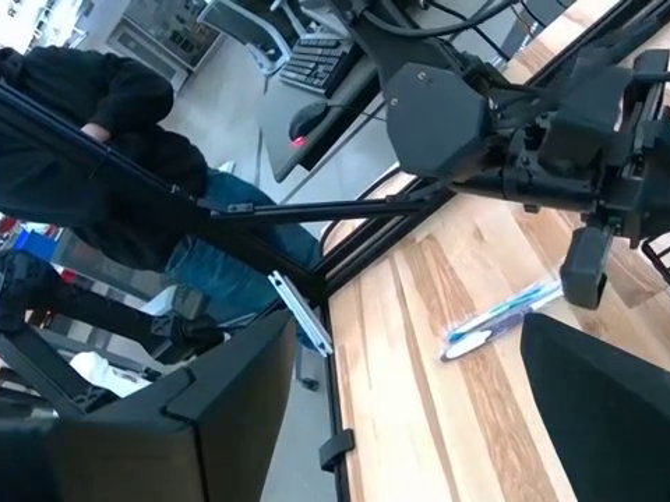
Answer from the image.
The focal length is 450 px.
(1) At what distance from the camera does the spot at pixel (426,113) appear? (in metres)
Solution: 0.277
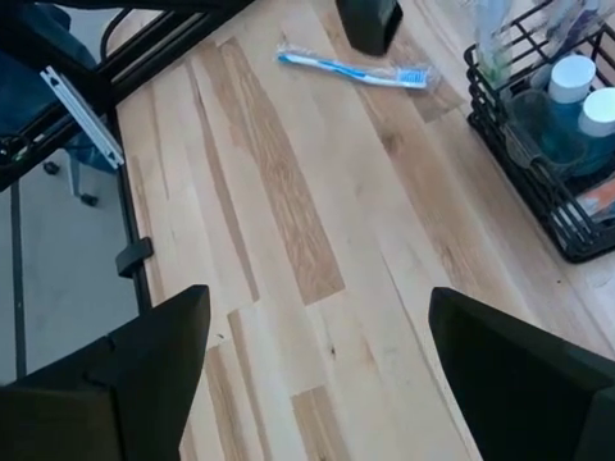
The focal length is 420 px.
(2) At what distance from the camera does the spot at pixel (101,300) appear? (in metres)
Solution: 1.637
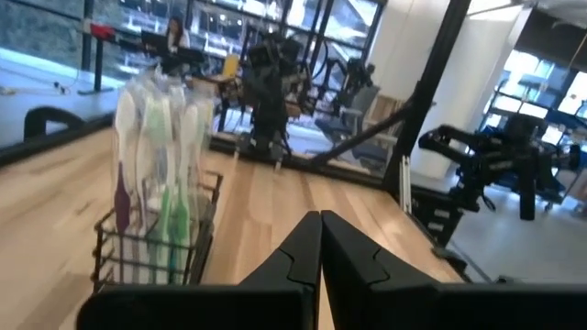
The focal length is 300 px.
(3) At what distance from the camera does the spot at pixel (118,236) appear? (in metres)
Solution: 0.234
